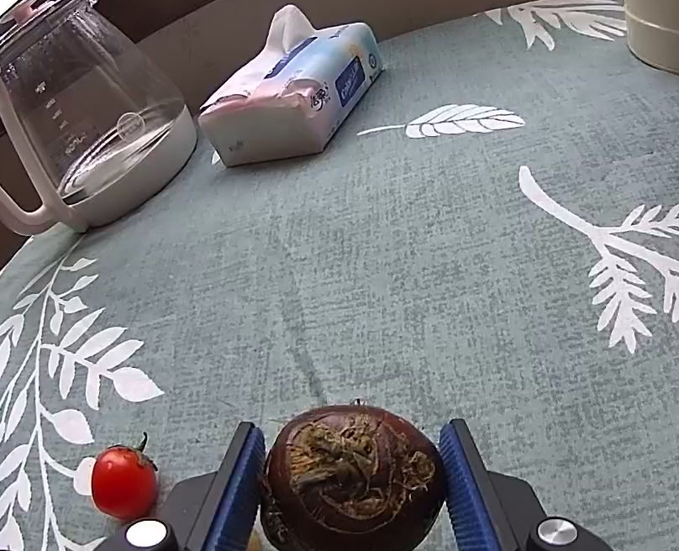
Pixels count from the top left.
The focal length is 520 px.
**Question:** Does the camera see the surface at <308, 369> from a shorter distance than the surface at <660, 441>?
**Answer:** No.

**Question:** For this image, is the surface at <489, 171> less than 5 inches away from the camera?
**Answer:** No.

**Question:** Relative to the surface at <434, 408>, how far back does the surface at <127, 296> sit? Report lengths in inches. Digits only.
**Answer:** 5.1

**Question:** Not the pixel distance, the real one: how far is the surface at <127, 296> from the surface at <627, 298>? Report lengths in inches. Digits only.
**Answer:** 10.3

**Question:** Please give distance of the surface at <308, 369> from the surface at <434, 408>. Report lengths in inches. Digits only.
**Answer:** 2.2

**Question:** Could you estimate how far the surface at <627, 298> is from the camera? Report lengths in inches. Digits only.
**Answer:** 6.1

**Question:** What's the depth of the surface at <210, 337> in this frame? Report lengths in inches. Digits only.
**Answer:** 9.2

